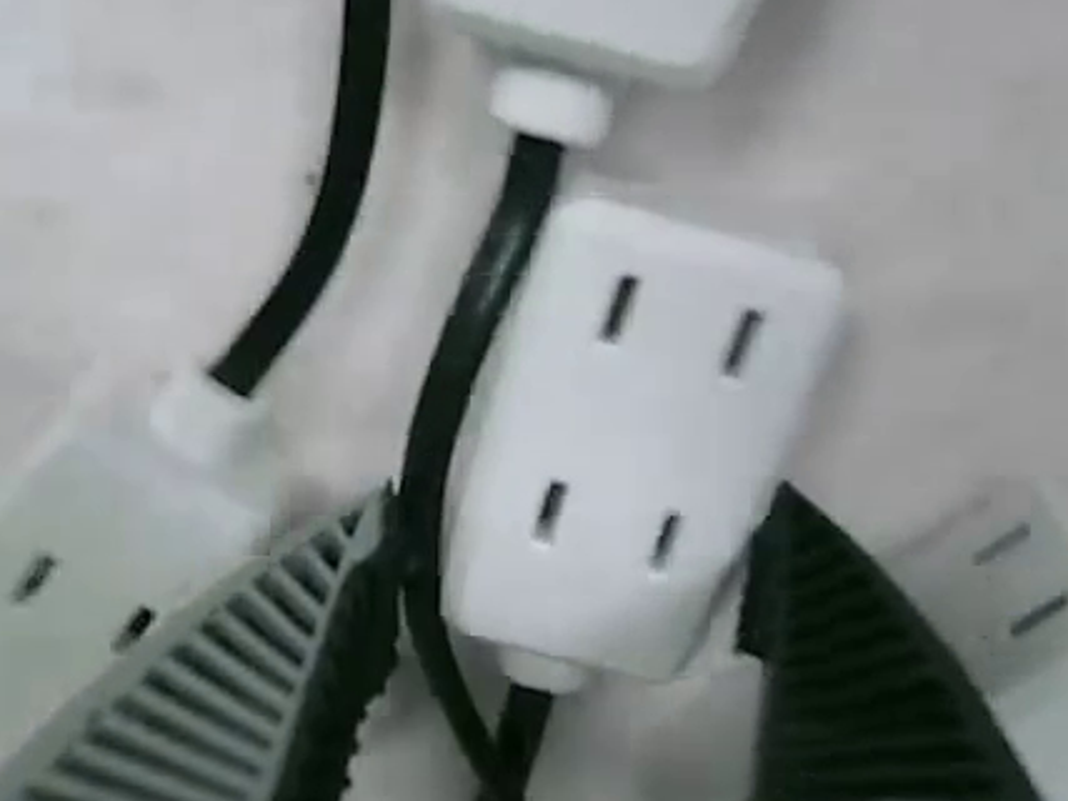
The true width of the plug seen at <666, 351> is 2.8 cm.
